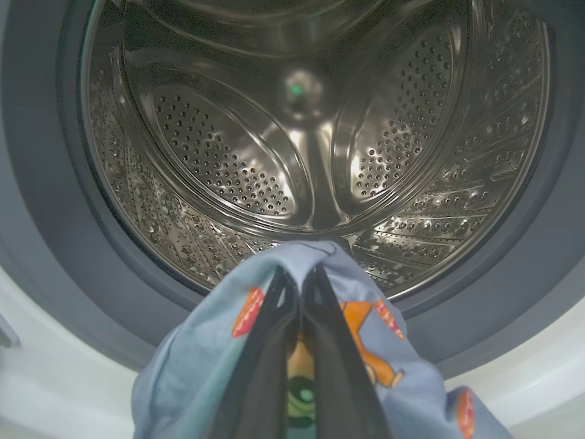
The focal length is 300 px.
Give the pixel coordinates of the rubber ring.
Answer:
[27,213]

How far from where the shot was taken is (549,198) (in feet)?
0.657

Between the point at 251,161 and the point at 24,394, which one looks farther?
the point at 251,161

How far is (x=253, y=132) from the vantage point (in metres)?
0.481

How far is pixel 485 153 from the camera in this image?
0.402 m

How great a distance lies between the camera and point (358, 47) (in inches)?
16.18

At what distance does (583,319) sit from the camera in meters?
0.197

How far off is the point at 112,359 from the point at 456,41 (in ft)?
1.736

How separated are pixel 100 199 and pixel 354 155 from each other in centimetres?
40.2

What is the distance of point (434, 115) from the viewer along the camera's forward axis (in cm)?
47.5

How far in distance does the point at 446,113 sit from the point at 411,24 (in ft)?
0.483

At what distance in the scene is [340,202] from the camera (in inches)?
21.38

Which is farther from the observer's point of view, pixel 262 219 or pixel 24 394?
pixel 262 219

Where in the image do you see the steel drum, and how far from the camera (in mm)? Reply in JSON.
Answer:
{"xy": [308, 151], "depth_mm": 492}

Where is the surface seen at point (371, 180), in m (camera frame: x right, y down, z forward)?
(0.140, -0.069, 0.529)

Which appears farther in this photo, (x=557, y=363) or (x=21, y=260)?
(x=557, y=363)

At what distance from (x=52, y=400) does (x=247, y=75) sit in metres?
0.407

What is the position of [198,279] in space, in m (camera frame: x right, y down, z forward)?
(-0.080, 0.051, 0.266)

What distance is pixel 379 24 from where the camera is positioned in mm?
394
